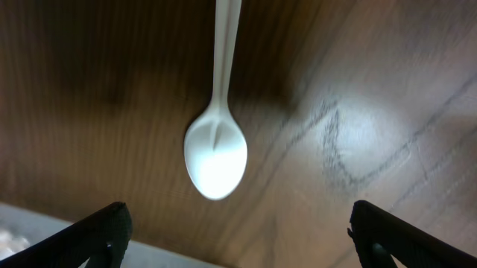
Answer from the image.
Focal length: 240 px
<question>From the wrist camera view, is the spoon located at (214, 141) on the gripper's left side?</question>
<answer>Yes</answer>
<question>Forward distance along the tool axis, fingertips to the spoon located at (214, 141) (inches)?</question>
<answer>2.3 inches</answer>
